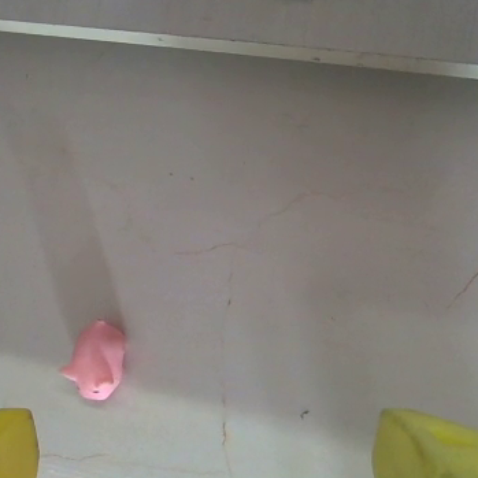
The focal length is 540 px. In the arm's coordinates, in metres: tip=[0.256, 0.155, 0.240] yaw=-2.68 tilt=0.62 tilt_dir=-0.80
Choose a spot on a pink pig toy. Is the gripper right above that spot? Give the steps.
Pink pig toy: pixel (99, 352)
Where the gripper would land: (287, 348)
Gap right in the picture ~ -0.106 m
Gap up in the picture ~ -0.003 m
Picture right, in the arm's axes = (cos(yaw), sin(yaw)) = (cos(-2.68), sin(-2.68)) = (-0.895, -0.445)
Picture up, in the arm's axes = (-sin(yaw), cos(yaw)) = (0.445, -0.895)
Move = gap right * picture right + gap up * picture up = -0.106 * (-0.895, -0.445) + (-0.003) * (0.445, -0.895) = (0.094, 0.050) m
Target = tip + move = (0.256, 0.155) + (0.094, 0.050) = (0.350, 0.205) m
Distance to move = sqrt(0.094**2 + 0.050**2) = 0.106 m
Lined up (within 0.02 m)? 0.106 >= 0.02, so no
